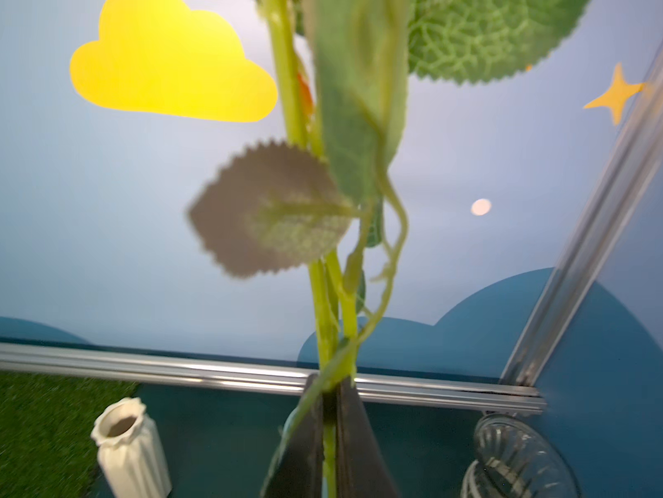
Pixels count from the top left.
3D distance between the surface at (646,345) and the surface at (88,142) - 30.0in
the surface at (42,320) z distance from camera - 20.7in
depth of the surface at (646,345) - 14.3in
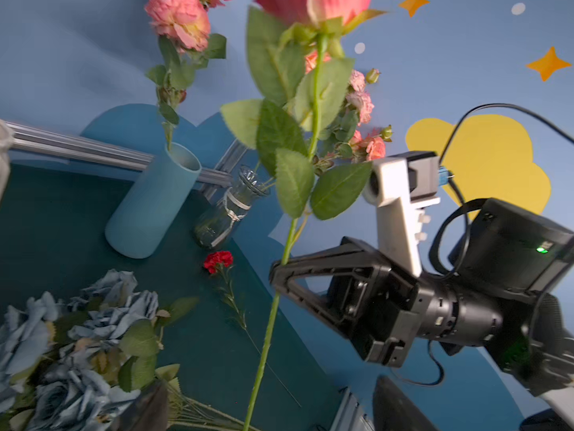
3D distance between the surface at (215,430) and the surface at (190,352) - 4.7in
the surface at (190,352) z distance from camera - 17.6in
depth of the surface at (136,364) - 9.8in
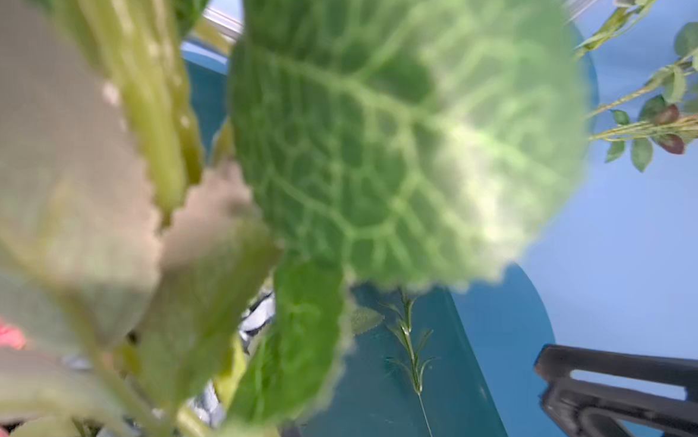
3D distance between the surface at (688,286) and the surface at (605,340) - 4.2in
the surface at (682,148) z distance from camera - 21.1in
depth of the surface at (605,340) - 24.5in
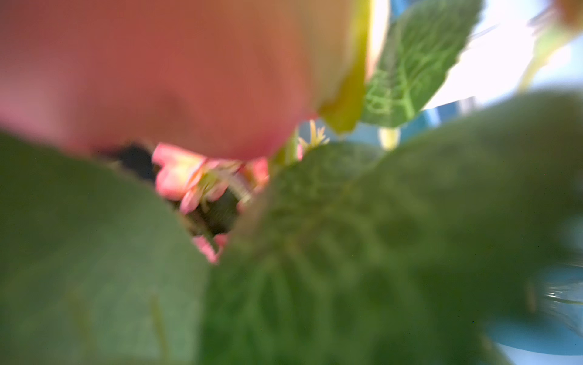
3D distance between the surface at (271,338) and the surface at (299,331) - 0.3in
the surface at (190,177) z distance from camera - 4.4in
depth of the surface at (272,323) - 2.0in
